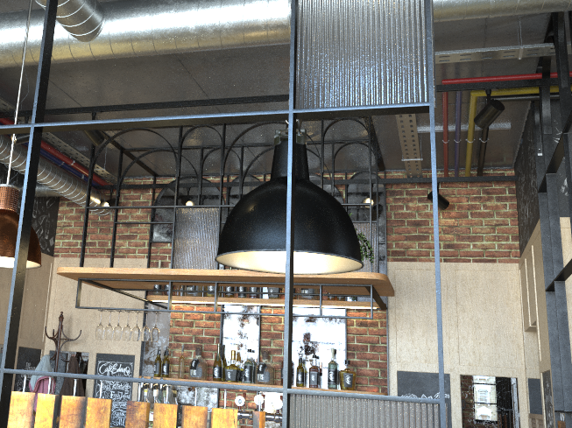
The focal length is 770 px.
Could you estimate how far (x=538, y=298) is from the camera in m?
5.34

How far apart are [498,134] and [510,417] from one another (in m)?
2.15

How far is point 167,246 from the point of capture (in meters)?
7.17

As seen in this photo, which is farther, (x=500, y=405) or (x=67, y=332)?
(x=67, y=332)

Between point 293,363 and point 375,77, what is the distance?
16.6 ft

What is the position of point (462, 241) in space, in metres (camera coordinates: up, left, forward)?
(-0.21, -1.42, 6.70)

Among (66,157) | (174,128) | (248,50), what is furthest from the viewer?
(66,157)

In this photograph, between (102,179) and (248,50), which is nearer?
(248,50)

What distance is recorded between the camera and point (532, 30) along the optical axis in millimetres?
4259

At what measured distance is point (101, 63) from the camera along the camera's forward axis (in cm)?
469

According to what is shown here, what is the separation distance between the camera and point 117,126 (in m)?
2.05

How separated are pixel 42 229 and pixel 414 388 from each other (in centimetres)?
357

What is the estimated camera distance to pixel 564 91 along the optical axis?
3.93 meters

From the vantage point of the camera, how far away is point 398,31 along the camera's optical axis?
1.95m

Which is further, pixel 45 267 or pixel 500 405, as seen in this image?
pixel 45 267

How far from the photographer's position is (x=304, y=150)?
2.90 metres

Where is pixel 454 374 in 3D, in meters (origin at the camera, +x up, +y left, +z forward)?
(-1.24, -1.29, 6.48)

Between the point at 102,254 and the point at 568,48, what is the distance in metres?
4.62

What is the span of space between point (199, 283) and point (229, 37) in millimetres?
2640

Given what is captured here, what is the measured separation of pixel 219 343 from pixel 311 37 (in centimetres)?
509

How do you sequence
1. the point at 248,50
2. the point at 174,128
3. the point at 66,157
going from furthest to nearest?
1. the point at 66,157
2. the point at 174,128
3. the point at 248,50

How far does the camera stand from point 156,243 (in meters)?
7.19

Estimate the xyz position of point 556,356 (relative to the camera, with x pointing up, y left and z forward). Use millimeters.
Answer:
(-792, -1503, 4772)
